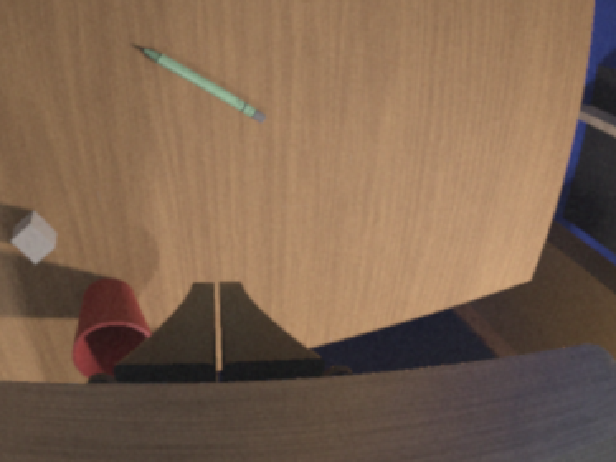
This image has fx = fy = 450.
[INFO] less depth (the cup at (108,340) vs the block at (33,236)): block
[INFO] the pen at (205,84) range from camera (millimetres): 325
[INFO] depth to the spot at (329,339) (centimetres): 53.8
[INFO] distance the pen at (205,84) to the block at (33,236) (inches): 7.1
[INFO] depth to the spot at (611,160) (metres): 1.869
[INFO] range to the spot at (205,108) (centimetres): 34.2
